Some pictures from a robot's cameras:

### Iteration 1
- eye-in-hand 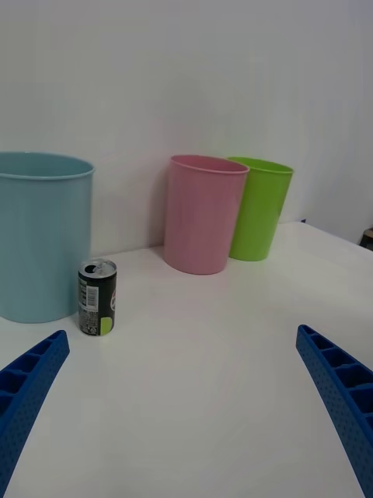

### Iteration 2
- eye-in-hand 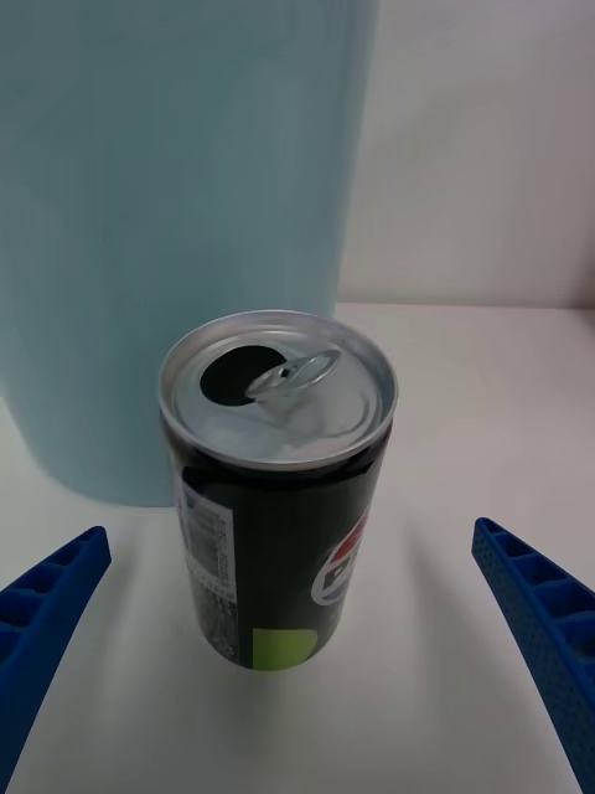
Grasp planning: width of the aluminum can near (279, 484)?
48 mm

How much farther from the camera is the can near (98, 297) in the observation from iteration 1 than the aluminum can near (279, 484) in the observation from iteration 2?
321 mm

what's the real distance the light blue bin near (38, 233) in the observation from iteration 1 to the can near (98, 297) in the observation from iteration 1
114 mm

